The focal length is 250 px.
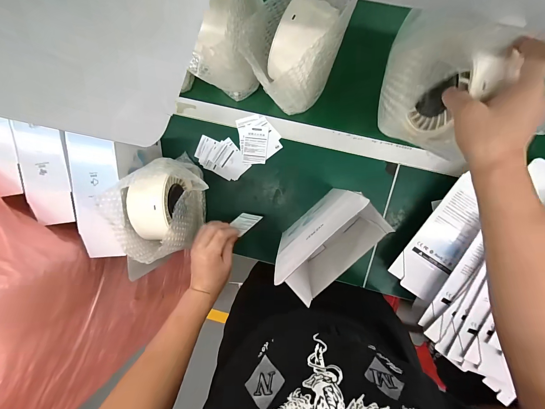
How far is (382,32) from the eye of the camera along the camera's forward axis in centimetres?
47.8

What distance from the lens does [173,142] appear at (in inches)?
23.57

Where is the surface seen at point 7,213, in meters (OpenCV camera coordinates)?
(-0.450, 0.016, 0.429)

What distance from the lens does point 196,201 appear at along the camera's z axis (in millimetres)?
573

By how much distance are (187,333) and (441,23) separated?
23.32 inches

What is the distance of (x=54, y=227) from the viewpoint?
465 mm

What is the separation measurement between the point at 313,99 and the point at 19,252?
0.593 m

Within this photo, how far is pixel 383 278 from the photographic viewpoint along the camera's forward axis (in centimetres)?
58.9

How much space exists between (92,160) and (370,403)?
538 millimetres

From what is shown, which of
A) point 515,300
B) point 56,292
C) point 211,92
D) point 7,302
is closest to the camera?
point 515,300

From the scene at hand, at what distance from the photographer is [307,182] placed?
0.593 metres

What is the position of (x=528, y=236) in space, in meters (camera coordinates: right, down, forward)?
(0.270, 0.034, 0.266)

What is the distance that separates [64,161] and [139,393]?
1.346 feet

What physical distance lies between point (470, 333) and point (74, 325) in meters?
0.781

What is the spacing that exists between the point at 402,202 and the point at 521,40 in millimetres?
342

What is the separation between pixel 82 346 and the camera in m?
0.559

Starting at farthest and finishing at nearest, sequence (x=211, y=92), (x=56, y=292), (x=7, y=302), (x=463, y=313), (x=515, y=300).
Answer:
(x=211, y=92)
(x=463, y=313)
(x=56, y=292)
(x=7, y=302)
(x=515, y=300)

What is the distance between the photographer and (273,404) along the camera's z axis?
24.2 centimetres

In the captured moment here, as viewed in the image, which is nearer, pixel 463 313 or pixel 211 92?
pixel 463 313

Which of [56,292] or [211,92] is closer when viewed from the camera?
[56,292]

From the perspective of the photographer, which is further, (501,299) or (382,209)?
(382,209)

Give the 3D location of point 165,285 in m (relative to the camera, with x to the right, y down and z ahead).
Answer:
(-0.390, 0.293, 0.917)

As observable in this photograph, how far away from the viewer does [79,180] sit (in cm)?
46.3
